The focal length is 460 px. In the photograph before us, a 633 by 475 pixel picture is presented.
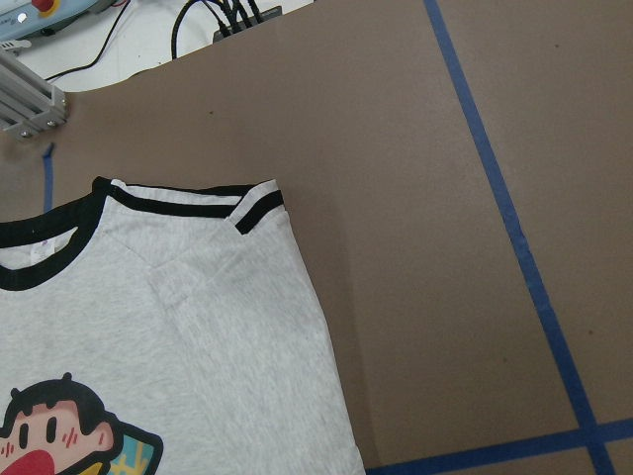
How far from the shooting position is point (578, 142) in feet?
1.070

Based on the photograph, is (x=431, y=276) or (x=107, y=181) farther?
(x=107, y=181)

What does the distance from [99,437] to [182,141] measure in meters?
0.262

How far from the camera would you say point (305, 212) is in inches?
14.63

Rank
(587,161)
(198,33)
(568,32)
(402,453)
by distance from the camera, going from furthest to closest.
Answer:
(198,33)
(568,32)
(587,161)
(402,453)

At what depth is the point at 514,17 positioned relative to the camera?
1.218 feet

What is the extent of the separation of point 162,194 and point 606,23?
0.384 metres

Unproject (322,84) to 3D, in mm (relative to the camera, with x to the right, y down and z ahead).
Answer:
(5, -134, 405)

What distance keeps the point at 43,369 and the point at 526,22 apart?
49.7 centimetres

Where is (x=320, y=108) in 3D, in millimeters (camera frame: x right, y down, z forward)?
(3, -111, 398)

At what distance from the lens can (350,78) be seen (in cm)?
39.9

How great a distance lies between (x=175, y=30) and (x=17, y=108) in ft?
0.580

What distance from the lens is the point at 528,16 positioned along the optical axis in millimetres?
368

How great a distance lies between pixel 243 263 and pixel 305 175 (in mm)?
92

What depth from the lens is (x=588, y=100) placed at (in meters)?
0.333

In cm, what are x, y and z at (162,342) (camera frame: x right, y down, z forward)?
(-12.5, 8.6, 36.8)

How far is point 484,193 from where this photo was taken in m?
0.335

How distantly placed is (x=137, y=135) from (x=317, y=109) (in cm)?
18.4

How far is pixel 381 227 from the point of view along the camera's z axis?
34.9 cm

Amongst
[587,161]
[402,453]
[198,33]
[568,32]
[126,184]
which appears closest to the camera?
[402,453]

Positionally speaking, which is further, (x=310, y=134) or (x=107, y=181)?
(x=107, y=181)

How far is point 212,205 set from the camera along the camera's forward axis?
0.393 meters

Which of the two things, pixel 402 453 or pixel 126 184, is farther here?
pixel 126 184
